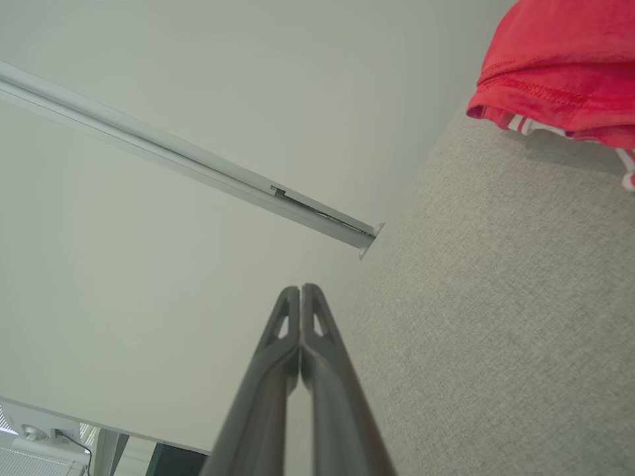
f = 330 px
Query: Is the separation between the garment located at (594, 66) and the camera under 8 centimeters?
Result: nope
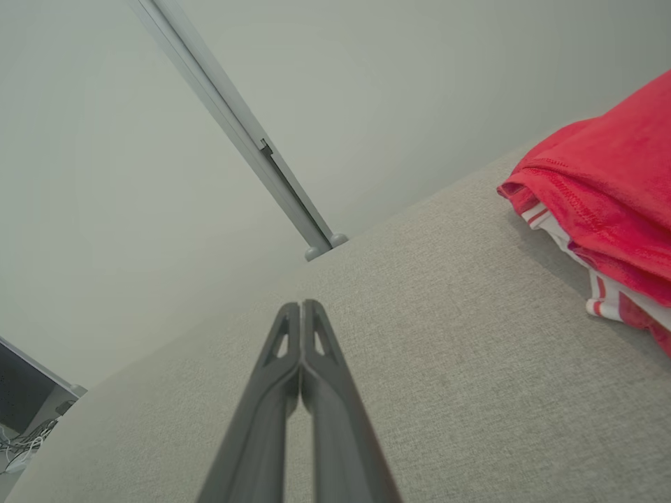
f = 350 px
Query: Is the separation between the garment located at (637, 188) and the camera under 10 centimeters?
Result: nope
